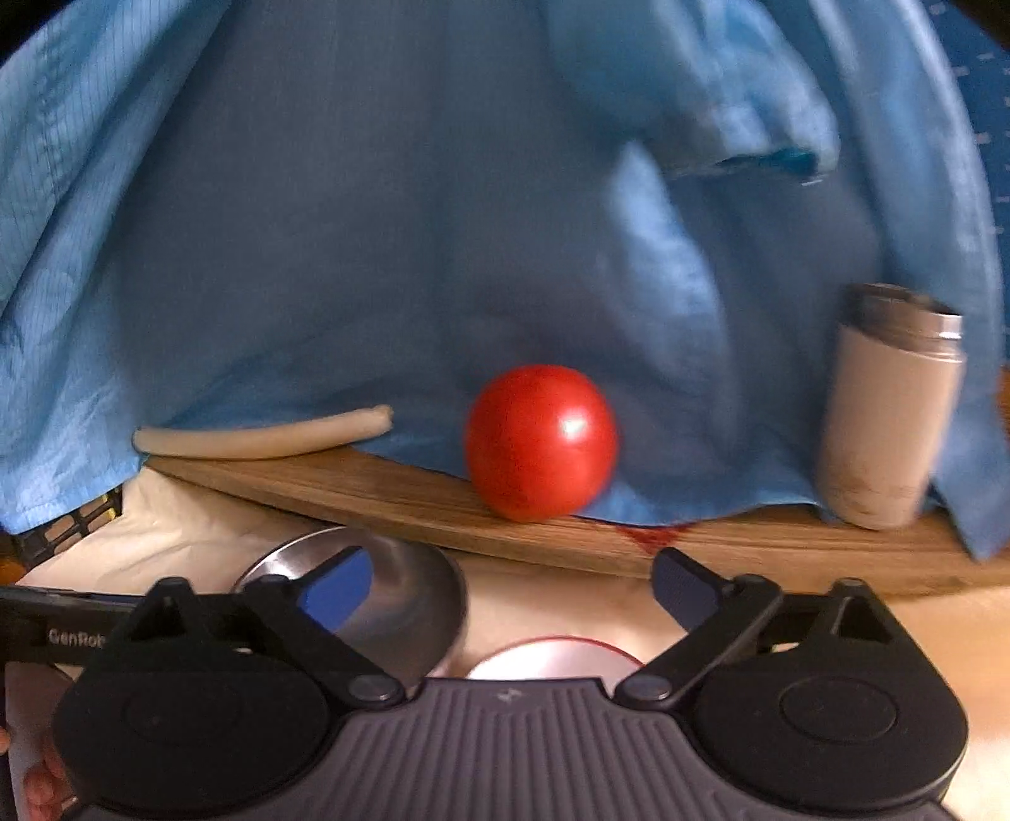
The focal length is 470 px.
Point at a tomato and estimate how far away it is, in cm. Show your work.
Pixel: (541, 431)
Edges: (526, 365), (556, 516)
Apparent size = sqrt((556 - 526)**2 + (516 - 365)**2) = 154 px
True size ~ 6.8 cm
Depth = focal length * true size / apparent size = 470 * 6.8 / 154 = 20.8 cm
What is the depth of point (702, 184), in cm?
18.7
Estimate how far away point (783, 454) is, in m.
0.213
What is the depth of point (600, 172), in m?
0.167
